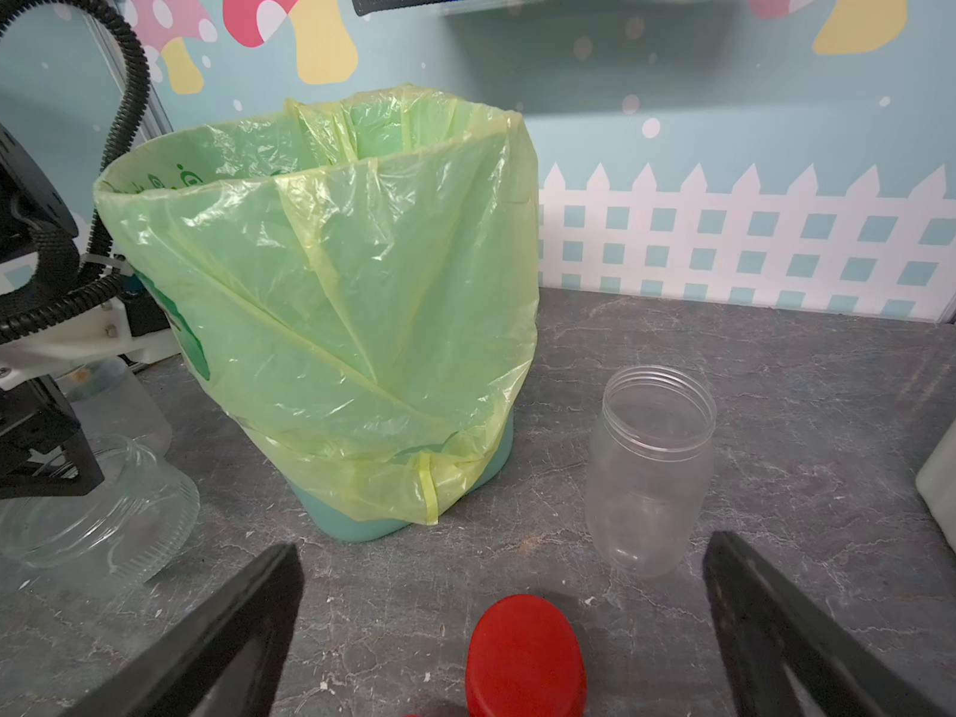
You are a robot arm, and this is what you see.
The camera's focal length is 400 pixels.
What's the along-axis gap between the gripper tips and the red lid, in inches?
Approximately 2.7 inches.
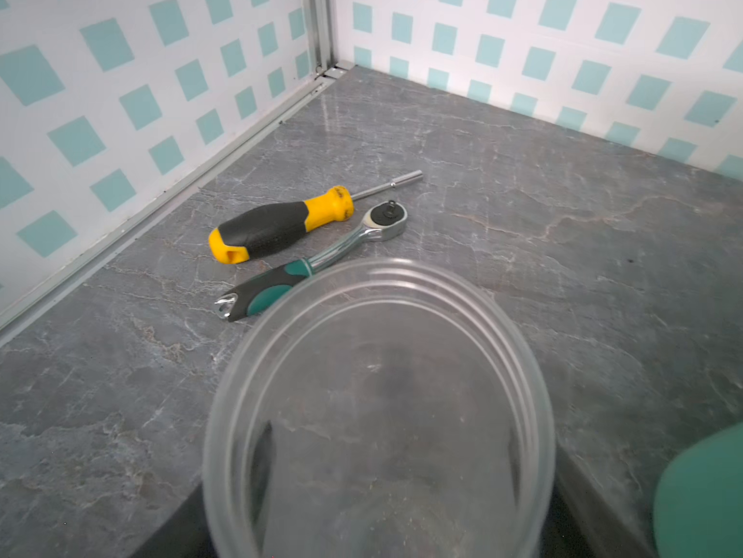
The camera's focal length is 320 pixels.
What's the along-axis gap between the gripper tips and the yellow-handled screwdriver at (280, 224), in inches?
Approximately 6.1 inches.
